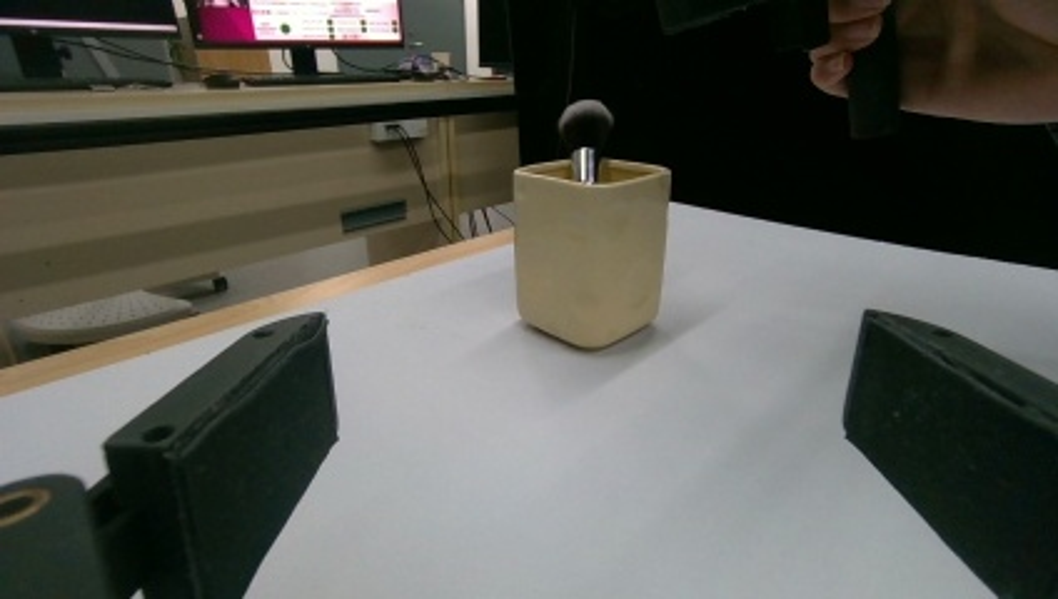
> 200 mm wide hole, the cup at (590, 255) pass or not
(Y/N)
Y
